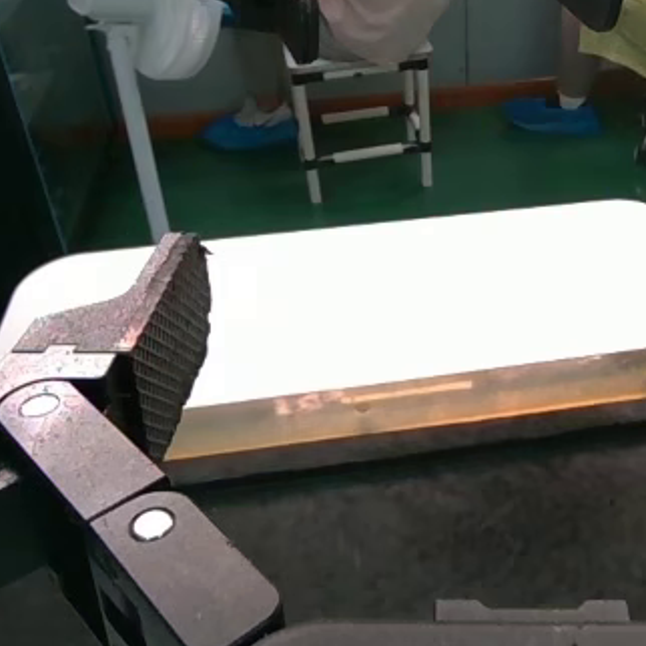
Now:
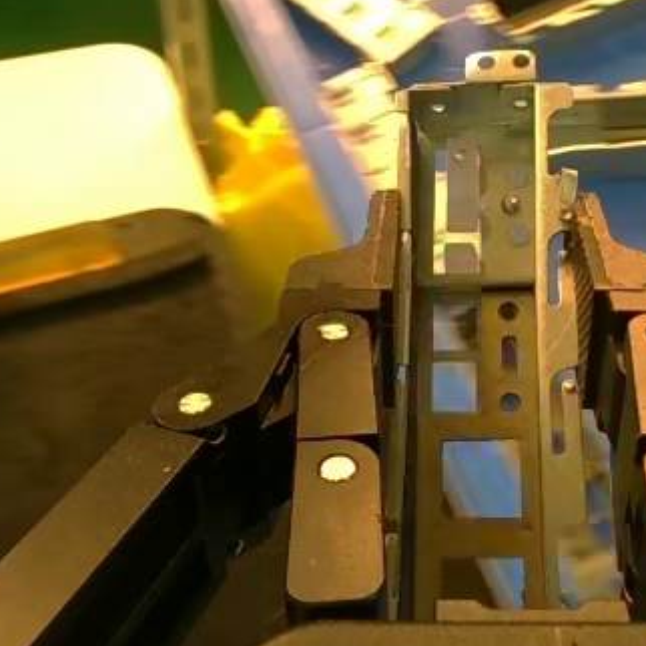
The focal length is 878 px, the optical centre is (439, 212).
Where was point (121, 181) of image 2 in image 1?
out of view
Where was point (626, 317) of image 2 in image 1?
on the gripper
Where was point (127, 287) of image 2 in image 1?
out of view
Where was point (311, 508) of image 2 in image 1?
on the gripper
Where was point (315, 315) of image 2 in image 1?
on the gripper
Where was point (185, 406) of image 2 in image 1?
on the gripper
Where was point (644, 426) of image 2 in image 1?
on the gripper
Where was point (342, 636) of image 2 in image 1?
on the gripper
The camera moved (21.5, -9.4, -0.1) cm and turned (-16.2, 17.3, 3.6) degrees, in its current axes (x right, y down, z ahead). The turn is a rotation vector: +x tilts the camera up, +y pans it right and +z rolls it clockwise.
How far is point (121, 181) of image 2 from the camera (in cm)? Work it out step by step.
In image 1: out of view, so can't triangulate
Depth: about 69.3 cm
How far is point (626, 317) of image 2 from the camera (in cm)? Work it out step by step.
In image 1: it moves with the camera, so can't triangulate
Depth: about 11.5 cm
